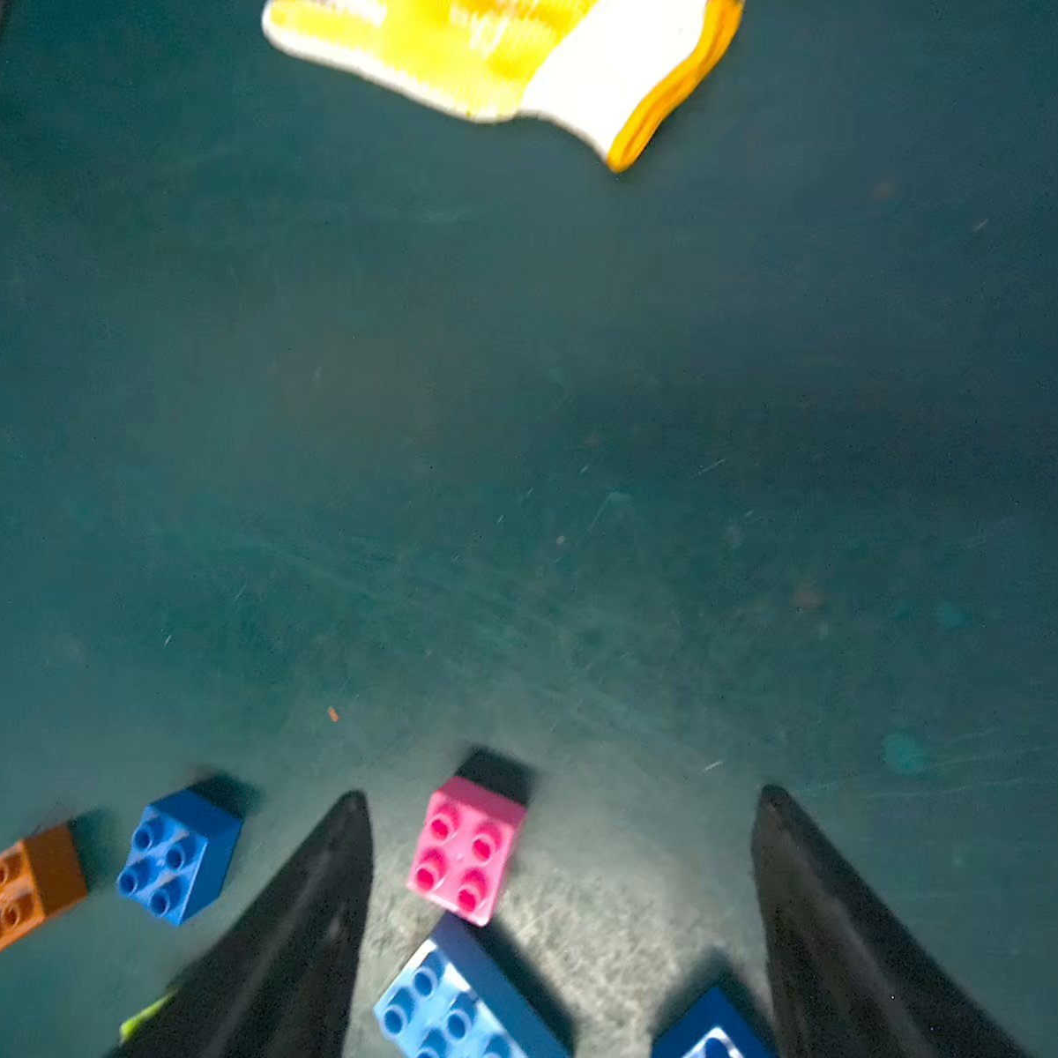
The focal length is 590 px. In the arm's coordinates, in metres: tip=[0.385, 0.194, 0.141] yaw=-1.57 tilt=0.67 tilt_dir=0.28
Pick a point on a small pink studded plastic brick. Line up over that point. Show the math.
Small pink studded plastic brick: at (475, 821)
Spot straight below the gripper: (635, 727)
Error right in the picture ≈ -0.055 m
Error up in the picture ≈ -0.029 m
Picture right, in the arm's axes = (cos(yaw), sin(yaw)) = (cos(-1.57), sin(-1.57)) = (0.001, -1.000)
Picture up, in the arm's axes = (-sin(yaw), cos(yaw)) = (1.000, 0.001)
Move = error right * picture right + error up * picture up = -0.055 * (0.001, -1.000) + (-0.029) * (1.000, 0.001) = (-0.029, 0.055) m
Target = tip + move = (0.385, 0.194) + (-0.029, 0.055) = (0.356, 0.249) m
Length of the move = sqrt((-0.029)^2 + 0.055^2) = 0.062 m
Lined up already (within 0.02 m)? 0.062 >= 0.02, so no
